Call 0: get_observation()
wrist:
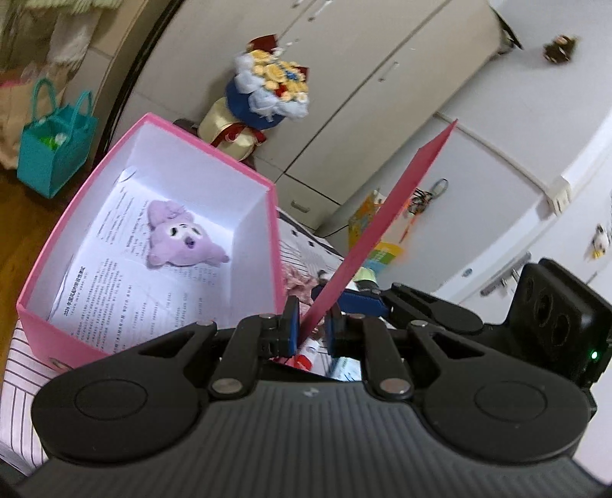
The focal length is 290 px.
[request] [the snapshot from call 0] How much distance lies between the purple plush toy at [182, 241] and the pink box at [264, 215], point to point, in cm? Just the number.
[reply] 11.3
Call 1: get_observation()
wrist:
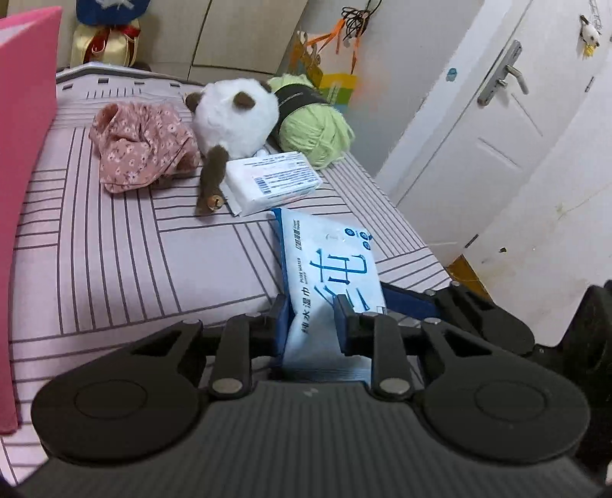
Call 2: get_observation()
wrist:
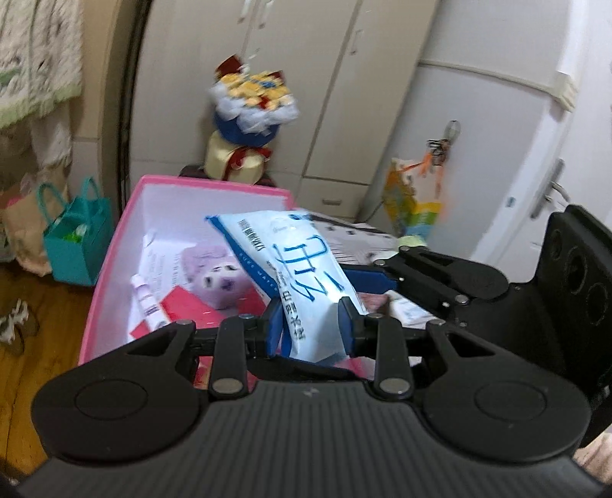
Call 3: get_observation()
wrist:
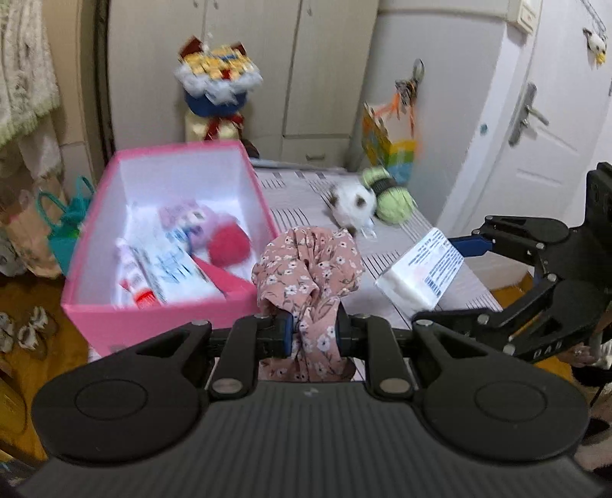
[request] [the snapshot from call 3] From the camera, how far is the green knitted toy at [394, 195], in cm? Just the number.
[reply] 49.5
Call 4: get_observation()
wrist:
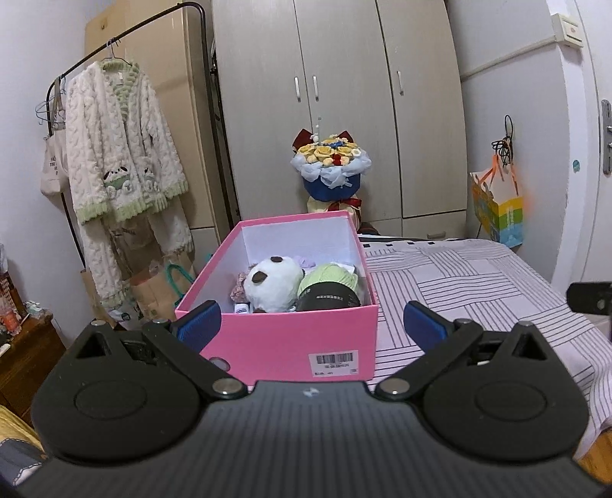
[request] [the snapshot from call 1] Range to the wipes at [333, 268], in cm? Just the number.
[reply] 17.9
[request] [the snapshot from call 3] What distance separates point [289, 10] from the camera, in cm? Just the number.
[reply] 81.5
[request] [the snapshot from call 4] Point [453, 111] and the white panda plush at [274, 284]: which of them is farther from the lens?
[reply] point [453, 111]
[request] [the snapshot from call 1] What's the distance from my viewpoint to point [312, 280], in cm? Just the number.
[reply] 16.6
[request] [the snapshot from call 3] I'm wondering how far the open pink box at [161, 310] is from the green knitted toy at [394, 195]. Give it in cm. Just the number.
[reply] 42.4
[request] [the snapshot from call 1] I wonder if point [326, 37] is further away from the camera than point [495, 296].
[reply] no
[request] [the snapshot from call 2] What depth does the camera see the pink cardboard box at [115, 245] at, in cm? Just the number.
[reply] 22.2
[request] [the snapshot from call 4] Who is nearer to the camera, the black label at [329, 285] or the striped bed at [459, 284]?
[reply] black label
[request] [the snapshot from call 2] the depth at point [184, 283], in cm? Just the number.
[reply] 34.1
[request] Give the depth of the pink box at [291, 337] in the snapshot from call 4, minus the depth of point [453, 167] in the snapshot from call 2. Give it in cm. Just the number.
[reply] -60.6
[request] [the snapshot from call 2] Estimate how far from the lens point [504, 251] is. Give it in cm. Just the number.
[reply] 78.7
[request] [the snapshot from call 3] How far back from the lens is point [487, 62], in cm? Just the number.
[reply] 56.4
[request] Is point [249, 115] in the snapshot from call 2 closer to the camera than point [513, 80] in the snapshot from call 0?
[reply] yes
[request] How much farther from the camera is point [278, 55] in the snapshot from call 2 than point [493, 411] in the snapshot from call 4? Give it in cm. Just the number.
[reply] 80.1
